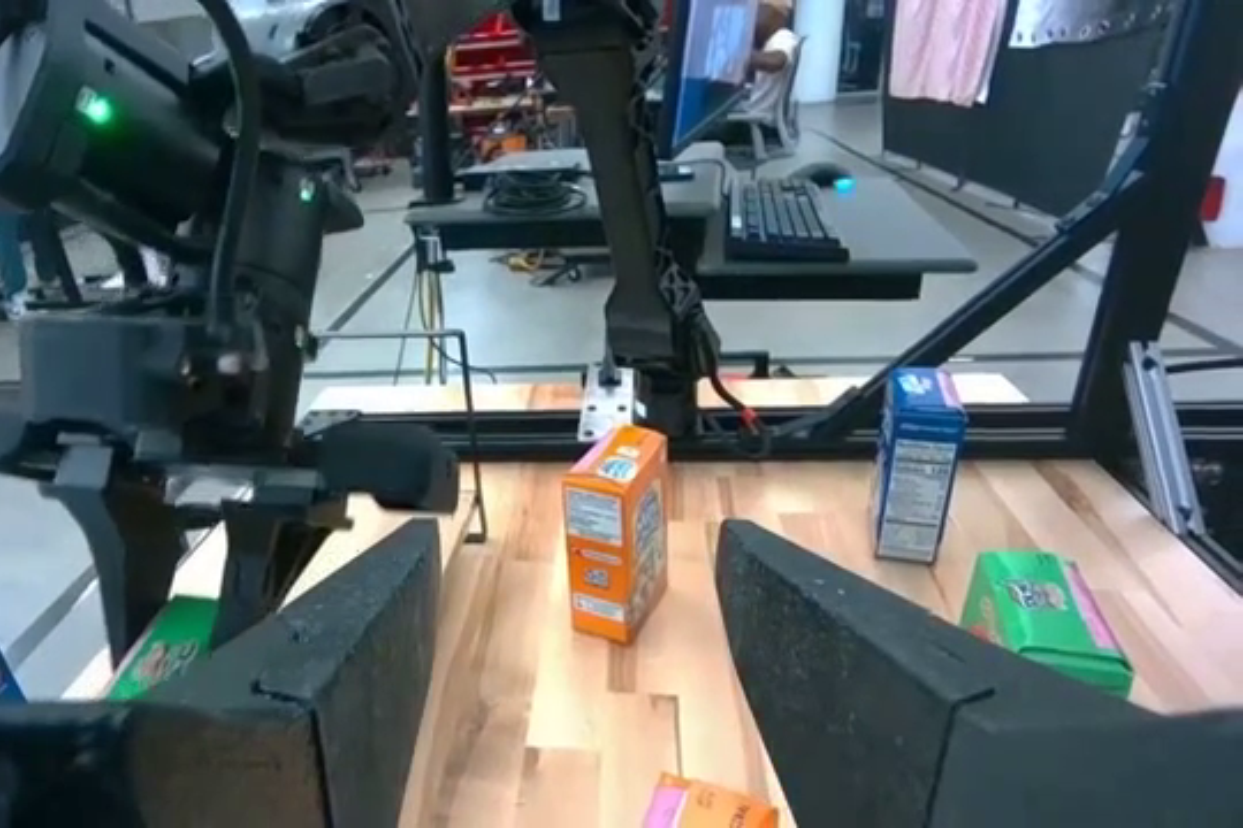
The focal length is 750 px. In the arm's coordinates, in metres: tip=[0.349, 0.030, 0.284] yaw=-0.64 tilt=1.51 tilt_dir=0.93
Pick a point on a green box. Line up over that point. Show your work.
Green box: at (1030, 610)
Spot straight below the gripper: below the image
Offset right in the image ≈ 0.199 m
Offset up in the image ≈ 0.165 m
Image right, in the arm's axes = (cos(yaw), sin(yaw)) = (cos(-0.64), sin(-0.64)) = (0.802, -0.597)
Image up, in the arm's axes = (-sin(yaw), cos(yaw)) = (0.597, 0.802)
Move = offset right × image right + offset up × image up = 0.199 × (0.802, -0.597) + 0.165 × (0.597, 0.802) = (0.258, 0.014) m
Goal = tip + move = (0.349, 0.030) + (0.258, 0.014) = (0.607, 0.044) m
Distance to move = √(0.258² + 0.014²) = 0.258 m
Already lined up (within 0.02 m)? 0.258 ≥ 0.02, so no
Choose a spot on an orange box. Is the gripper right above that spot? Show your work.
Orange box: at (615, 479)
Spot straight below the gripper: below the image
Offset right in the image ≈ 0.039 m
Offset up in the image ≈ 0.299 m
Image right, in the arm's axes = (cos(yaw), sin(yaw)) = (cos(-0.64), sin(-0.64)) = (0.802, -0.597)
Image up, in the arm's axes = (-sin(yaw), cos(yaw)) = (0.597, 0.802)
Move = offset right × image right + offset up × image up = 0.039 × (0.802, -0.597) + 0.299 × (0.597, 0.802) = (0.210, 0.217) m
Goal = tip + move = (0.349, 0.030) + (0.210, 0.217) = (0.559, 0.247) m
Distance to move = √(0.210² + 0.217²) = 0.302 m
Lined up (within 0.02 m)? 0.302 ≥ 0.02, so no
